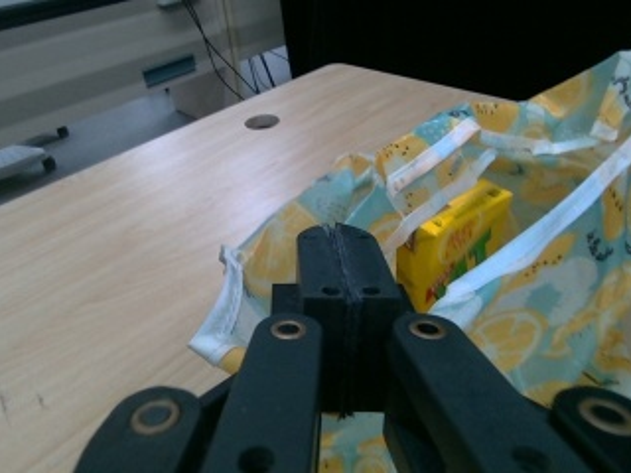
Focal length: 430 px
Query: please estimate depth for point 371,294
A) 5.4 cm B) 8.4 cm
Result: B) 8.4 cm
Query: Now find how far point 115,267 is from point 79,131.
A) 92.6 cm B) 195.8 cm C) 414.0 cm D) 43.8 cm
Result: B) 195.8 cm
Query: How far is point 79,131 from me, looking through this camera?
A) 199.7 cm B) 112.9 cm
Result: A) 199.7 cm
